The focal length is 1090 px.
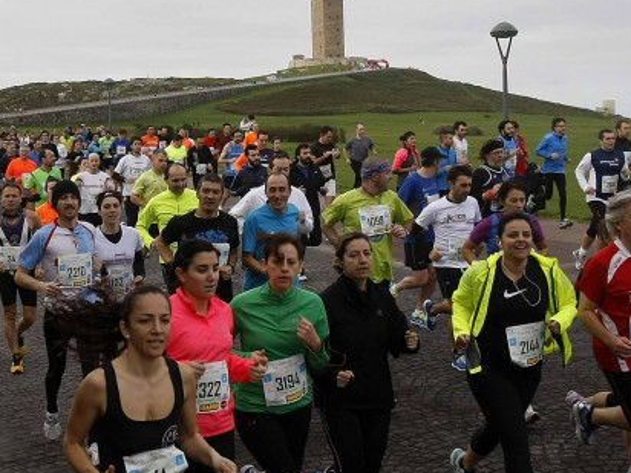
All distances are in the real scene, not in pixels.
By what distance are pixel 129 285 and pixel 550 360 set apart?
4056mm

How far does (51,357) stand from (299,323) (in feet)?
11.8

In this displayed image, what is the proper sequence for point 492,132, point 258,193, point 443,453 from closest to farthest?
point 443,453 < point 258,193 < point 492,132

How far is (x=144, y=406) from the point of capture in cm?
426

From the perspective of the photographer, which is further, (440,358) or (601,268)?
(440,358)

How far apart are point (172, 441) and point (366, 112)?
7290 cm

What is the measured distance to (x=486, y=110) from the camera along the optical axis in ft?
259

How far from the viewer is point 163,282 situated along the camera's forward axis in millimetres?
16045

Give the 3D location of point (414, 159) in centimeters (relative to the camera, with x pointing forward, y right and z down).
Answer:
(1788, 163, -125)

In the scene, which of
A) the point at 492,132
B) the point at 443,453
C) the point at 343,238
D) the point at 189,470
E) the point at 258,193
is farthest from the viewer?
the point at 492,132

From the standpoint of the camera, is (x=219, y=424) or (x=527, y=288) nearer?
(x=219, y=424)

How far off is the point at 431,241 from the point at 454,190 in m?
1.14

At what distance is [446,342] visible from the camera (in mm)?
11431

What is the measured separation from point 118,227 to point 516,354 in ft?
14.8

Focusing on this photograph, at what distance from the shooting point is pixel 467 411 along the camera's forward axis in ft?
28.5

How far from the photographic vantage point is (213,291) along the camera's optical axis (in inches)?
206

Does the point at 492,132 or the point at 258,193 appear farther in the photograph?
the point at 492,132

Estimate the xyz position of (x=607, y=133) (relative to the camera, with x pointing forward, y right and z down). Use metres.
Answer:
(15.41, 4.16, -1.46)

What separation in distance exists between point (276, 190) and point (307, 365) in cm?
350

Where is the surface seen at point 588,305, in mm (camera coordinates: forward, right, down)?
(6313, 1612, 404)

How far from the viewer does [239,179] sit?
1627 cm

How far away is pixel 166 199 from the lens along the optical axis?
10.6m

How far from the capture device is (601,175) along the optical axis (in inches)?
618
